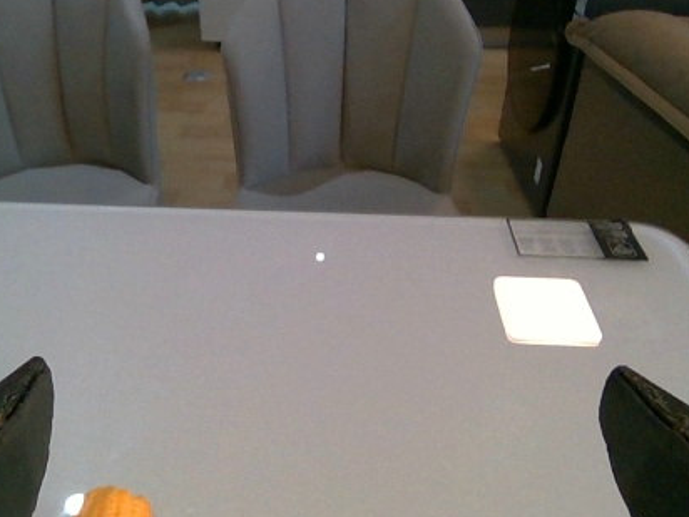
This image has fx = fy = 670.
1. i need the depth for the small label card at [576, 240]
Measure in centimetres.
It's roughly 78.5 cm from the lens.
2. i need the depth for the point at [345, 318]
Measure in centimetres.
It's roughly 65.5 cm from the lens.
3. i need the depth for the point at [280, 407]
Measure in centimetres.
It's roughly 55.4 cm from the lens.
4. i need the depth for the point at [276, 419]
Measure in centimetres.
It's roughly 54.3 cm from the lens.
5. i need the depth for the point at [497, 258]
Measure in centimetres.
It's roughly 75.0 cm from the lens.
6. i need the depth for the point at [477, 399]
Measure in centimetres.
It's roughly 57.9 cm from the lens.
